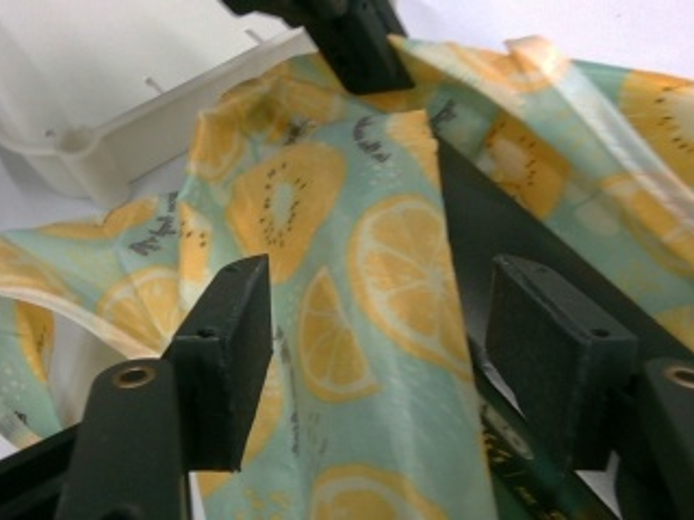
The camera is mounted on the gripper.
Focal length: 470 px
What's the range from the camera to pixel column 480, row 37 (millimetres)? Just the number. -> 270
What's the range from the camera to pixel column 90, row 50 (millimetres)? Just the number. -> 258
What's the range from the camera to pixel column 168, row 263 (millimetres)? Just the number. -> 162
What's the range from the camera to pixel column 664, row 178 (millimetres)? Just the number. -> 128
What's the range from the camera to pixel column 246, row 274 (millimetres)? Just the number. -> 89
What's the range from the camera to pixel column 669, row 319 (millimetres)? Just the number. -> 147
